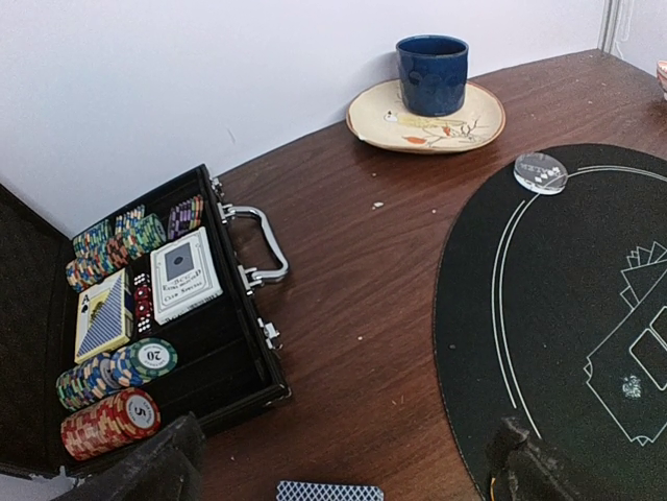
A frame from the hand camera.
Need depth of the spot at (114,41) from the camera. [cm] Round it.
Close to 26 centimeters.
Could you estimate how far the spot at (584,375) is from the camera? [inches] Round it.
Close to 8 inches.
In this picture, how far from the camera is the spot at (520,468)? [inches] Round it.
3 inches from the camera.
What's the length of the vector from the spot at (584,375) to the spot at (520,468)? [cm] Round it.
I get 18 centimeters.
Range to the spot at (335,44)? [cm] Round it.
About 39 centimeters.
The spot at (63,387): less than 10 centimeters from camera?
no
